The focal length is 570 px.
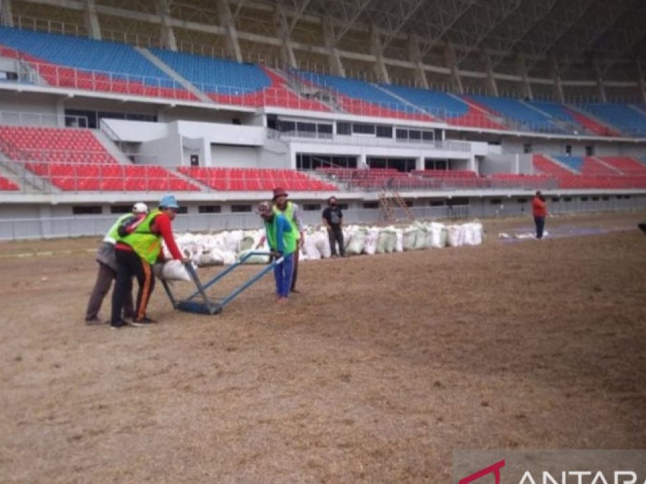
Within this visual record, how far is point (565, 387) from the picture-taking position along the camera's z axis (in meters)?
4.38

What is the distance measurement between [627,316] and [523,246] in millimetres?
10422

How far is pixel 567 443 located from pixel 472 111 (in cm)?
5227

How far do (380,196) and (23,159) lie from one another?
1914cm

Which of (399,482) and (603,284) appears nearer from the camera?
(399,482)

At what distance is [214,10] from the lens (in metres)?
44.6

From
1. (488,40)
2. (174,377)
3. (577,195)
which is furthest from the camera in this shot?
(488,40)

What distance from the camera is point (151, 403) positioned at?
15.0 feet

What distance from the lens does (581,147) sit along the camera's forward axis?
58.6 meters

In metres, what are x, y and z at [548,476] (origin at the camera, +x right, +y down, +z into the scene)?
(1.22, 1.27, 3.08)

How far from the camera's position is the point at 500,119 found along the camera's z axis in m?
53.4

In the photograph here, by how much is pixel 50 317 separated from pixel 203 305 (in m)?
2.33

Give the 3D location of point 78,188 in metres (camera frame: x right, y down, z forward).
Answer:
(-10.63, -2.32, 25.02)

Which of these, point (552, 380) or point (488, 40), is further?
point (488, 40)

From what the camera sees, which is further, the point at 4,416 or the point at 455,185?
the point at 455,185

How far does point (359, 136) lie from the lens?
136ft

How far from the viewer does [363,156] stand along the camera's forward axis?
131ft

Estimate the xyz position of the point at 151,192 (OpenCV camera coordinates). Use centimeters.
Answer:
(-800, -233, 2686)

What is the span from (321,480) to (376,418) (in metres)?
0.91

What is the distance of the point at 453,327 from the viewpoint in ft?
21.9

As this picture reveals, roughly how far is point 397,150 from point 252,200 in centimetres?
1505

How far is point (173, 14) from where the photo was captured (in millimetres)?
43173

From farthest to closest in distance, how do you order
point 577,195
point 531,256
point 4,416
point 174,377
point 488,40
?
point 488,40, point 577,195, point 531,256, point 174,377, point 4,416
